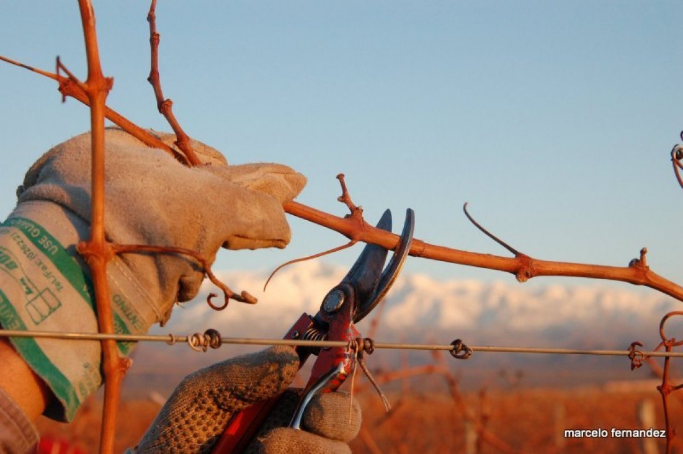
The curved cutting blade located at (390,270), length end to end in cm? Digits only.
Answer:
6.9
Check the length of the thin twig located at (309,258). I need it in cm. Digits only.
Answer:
6.0
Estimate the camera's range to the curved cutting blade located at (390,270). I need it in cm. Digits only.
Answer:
69.1
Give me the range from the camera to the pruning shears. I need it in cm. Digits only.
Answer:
67.4
